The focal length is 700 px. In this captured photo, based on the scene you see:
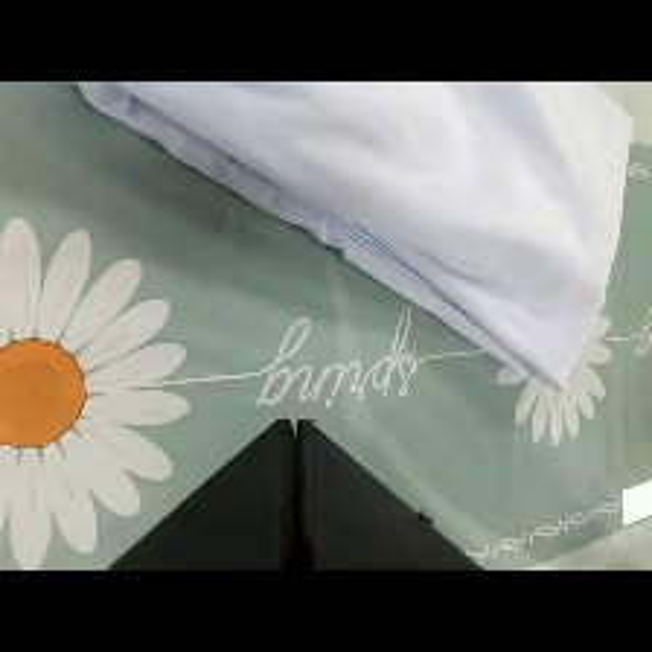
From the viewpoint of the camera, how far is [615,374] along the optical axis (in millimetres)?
477

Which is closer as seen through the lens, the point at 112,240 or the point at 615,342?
the point at 112,240

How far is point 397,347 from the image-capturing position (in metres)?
0.353

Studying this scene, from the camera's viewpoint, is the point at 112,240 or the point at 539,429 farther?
the point at 539,429

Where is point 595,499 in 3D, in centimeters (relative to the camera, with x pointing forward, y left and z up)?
(46.7, -19.5, -10.8)

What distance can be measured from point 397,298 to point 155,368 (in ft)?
0.441

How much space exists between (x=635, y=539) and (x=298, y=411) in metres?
0.321

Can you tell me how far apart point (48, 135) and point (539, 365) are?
27.9cm

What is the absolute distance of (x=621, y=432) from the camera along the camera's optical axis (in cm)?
48.3

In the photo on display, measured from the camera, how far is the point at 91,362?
26.0 cm

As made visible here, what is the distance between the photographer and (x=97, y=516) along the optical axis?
0.263m

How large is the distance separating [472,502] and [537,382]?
86 millimetres

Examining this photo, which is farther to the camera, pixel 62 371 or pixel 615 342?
pixel 615 342

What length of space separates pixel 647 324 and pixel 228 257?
346mm

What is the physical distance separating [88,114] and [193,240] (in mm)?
61

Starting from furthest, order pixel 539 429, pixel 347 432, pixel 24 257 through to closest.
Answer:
pixel 539 429
pixel 347 432
pixel 24 257

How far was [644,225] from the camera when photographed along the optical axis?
0.495 m

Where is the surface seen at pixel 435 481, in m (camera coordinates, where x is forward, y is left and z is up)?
(0.373, -0.070, -0.077)

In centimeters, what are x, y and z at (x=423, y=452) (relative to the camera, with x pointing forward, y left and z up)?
(36.7, -6.3, -6.1)

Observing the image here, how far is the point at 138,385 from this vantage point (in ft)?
0.889

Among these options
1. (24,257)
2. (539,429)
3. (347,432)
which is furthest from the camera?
(539,429)

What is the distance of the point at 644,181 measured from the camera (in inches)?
19.40

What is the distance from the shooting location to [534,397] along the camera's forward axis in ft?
1.388
